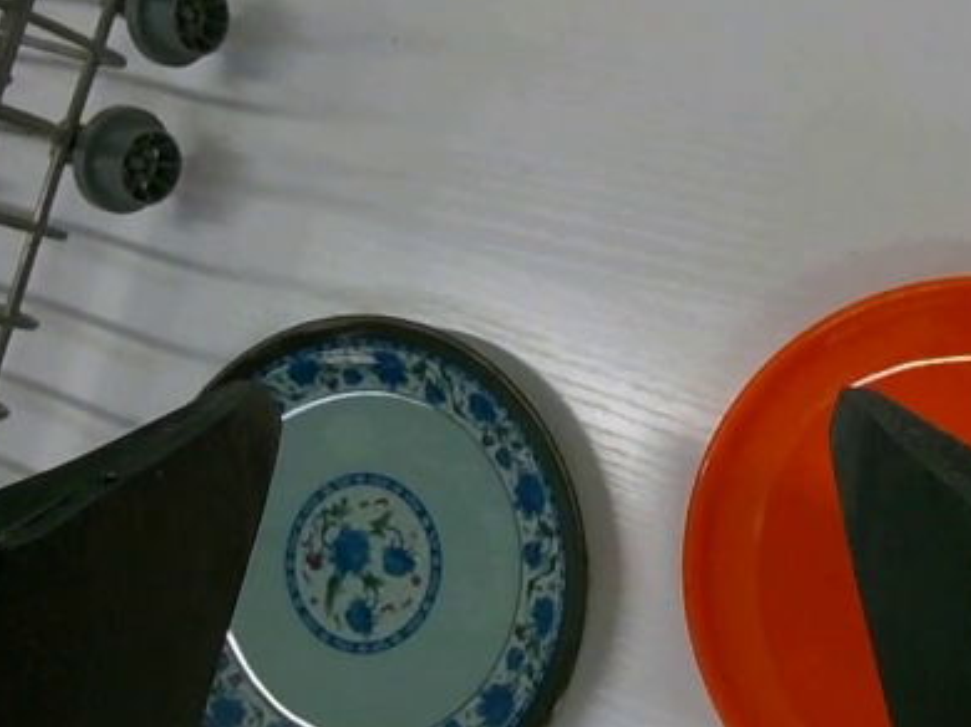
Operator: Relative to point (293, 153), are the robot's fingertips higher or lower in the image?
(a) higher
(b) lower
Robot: (b)
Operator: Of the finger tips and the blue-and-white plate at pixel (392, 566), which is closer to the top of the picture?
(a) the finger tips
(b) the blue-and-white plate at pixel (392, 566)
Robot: (a)
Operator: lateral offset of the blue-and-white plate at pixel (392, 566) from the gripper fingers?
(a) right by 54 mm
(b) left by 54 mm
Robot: (b)
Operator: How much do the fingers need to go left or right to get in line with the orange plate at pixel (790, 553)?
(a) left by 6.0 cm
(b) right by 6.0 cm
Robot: (b)
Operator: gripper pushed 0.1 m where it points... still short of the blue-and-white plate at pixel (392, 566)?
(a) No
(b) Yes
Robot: (a)
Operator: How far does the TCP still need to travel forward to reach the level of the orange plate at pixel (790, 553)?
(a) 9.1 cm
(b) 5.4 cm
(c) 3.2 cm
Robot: (c)
